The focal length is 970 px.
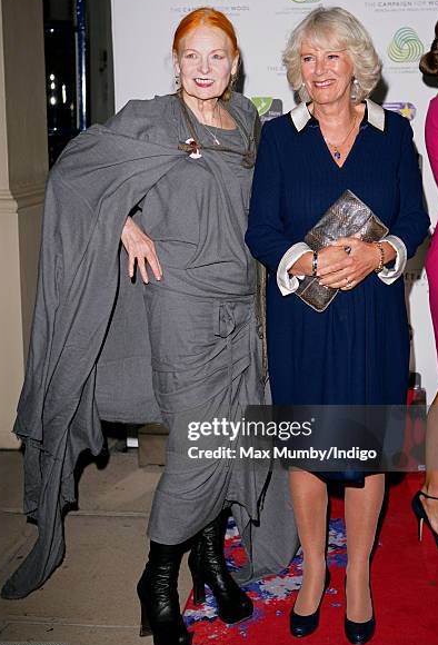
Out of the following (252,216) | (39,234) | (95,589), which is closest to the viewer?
(252,216)

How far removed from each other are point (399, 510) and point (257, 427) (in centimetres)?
112

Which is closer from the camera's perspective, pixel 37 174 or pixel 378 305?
pixel 378 305

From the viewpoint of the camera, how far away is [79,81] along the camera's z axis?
17.9ft

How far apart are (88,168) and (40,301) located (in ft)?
1.43

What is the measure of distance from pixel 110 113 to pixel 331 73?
6844 millimetres

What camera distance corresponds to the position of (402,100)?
4062 mm

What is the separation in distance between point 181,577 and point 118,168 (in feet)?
4.75

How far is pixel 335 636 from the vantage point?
2897mm

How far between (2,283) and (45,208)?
64.5 inches

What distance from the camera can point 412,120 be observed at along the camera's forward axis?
4062 mm

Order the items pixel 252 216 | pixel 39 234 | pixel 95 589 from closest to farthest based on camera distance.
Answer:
pixel 252 216 → pixel 95 589 → pixel 39 234

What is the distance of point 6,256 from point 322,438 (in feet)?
7.16

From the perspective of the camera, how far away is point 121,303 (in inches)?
122

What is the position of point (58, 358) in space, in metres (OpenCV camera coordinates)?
(-0.50, 0.11, 3.00)

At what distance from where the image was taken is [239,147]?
2.86 m

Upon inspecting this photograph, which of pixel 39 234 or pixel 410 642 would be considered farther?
pixel 39 234

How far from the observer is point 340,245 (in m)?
2.67

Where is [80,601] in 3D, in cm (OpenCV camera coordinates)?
(-45, 91, 317)

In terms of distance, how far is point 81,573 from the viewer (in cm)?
338

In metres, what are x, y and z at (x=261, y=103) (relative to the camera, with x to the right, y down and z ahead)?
(0.18, -0.92, 4.11)

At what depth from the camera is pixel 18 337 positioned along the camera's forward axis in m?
4.56
